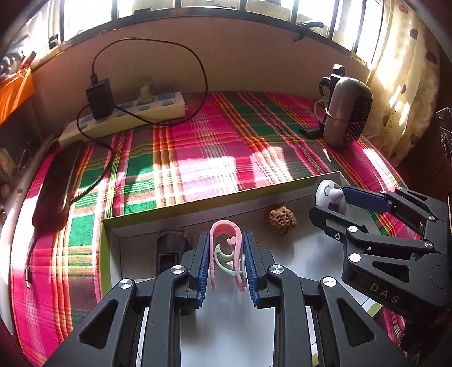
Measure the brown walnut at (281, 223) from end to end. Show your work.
Real size ≈ 2.4 cm
Edge pixels: (274, 208), (287, 233)
Size in the image = √((287 - 274)² + (233 - 208)²) = 28 px
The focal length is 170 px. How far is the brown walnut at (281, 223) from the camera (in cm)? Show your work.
Distance = focal length × real size / size in the image = 170 × 2.4 / 28 = 14.6 cm
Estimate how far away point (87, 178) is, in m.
0.180
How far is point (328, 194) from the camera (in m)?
0.136
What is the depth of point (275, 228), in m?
0.143
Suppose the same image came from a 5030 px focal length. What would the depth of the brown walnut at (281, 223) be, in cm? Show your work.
Distance = focal length × real size / size in the image = 5030 × 2.4 / 28 = 431.1 cm
